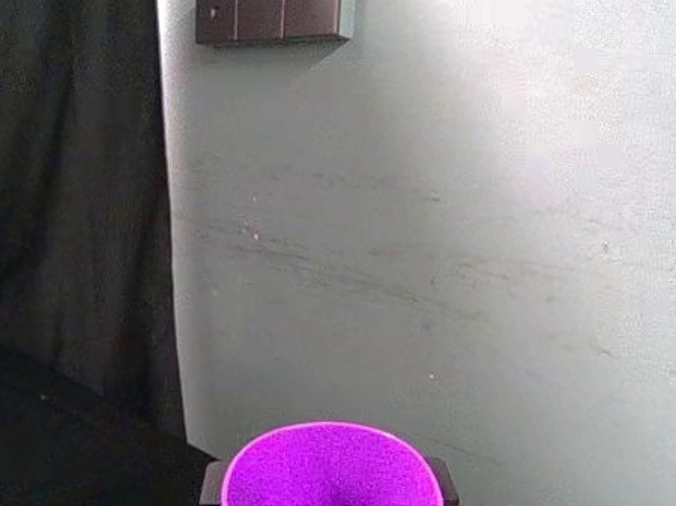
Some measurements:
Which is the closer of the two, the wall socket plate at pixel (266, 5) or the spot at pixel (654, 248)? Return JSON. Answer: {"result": "spot at pixel (654, 248)"}
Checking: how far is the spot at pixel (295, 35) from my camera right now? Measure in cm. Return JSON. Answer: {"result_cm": 80.8}
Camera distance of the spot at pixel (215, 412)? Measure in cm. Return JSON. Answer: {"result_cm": 105.1}
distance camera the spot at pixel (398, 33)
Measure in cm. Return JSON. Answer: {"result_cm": 76.3}
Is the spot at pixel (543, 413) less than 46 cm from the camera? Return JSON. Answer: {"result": false}
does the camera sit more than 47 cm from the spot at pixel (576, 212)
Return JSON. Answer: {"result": true}
